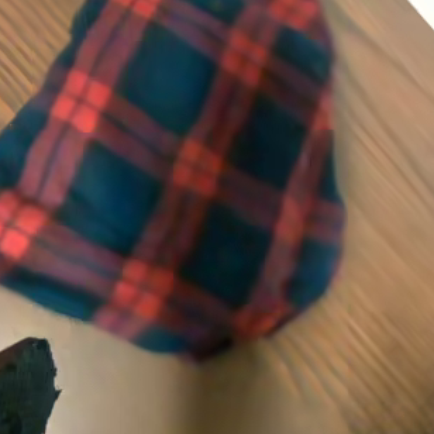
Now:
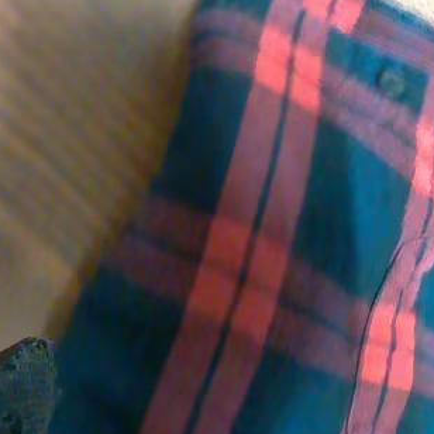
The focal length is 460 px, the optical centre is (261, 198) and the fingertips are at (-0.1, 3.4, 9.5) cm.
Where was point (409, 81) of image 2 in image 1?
[228, 4]
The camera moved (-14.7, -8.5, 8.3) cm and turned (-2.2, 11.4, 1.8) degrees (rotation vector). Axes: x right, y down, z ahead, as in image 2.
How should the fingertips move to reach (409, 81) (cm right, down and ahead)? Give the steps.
Match in image 1: (228, 4)
Lens distortion: small
Without the rotation = (228, 4) rotated by (2.2, -11.4, -1.8) degrees = (125, -22)
Shift in x = 125 - 409 = -284 px
Pixels from centre = 125 - 261 = -136 px
Depth = (focal length * move right - pixels from centre * move ahead) / shift = (460 * (-14.7) - (-136) * 8.3) / (-284) = (-6762 - (-1128.8)) / (-284) = -5633.2 / (-284) = 19.8 cm
Right of the camera = (x - centre x) * depth / focal length = (409 - 261) * 19.8 / 460 = 6.4 cm
Down from the camera = (y - centre y) * depth / focal length = (81 - 198) * 19.8 / 460 = -5.0 cm
From the fingertips = (right, down, depth) - fingertips = (6.4, -5.0, 19.8) - (-0.1, 3.4, 9.5) = (6.5, -8.4, 10.3) cm
Between the fingers? no
